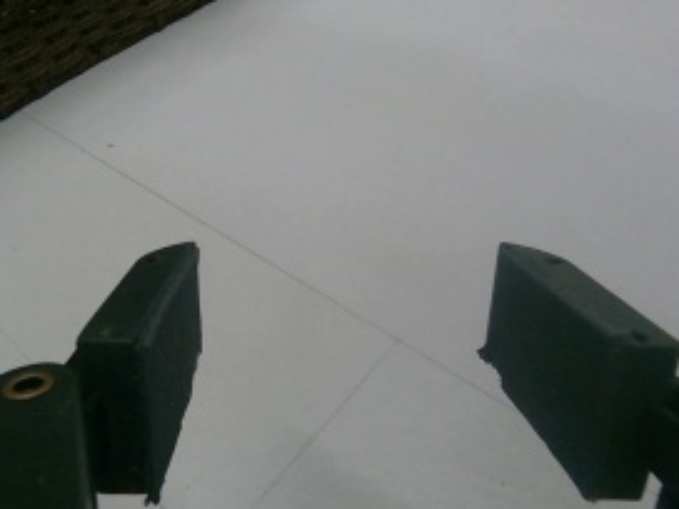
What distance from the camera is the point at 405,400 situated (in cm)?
18.0

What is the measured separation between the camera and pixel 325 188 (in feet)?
0.830

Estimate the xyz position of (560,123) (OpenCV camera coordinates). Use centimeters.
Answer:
(10.6, -6.3, 27.0)

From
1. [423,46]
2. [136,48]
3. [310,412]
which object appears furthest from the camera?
[136,48]

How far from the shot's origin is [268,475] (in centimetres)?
16.6

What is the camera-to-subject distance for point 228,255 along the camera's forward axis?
230 mm

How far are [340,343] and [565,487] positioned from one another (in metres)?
0.082

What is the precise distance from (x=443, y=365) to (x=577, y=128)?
0.147m

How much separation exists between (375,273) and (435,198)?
5.0 cm

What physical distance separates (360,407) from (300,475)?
0.029 m

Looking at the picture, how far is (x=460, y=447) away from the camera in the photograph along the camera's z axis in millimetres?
168

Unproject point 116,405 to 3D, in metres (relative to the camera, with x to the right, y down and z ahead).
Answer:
(-0.029, 0.020, 0.068)

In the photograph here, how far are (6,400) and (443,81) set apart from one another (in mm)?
284

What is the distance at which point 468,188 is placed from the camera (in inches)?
9.63

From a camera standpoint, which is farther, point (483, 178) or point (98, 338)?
point (483, 178)

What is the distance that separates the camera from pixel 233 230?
0.239 metres

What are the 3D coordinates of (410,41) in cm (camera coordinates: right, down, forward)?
(4.3, -13.0, 33.5)

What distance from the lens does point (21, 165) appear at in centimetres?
28.6

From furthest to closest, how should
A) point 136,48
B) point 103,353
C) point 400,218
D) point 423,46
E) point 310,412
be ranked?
1. point 136,48
2. point 423,46
3. point 400,218
4. point 310,412
5. point 103,353

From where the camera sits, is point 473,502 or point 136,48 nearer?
point 473,502

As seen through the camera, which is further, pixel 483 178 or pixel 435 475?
pixel 483 178

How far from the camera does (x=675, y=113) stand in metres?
0.266
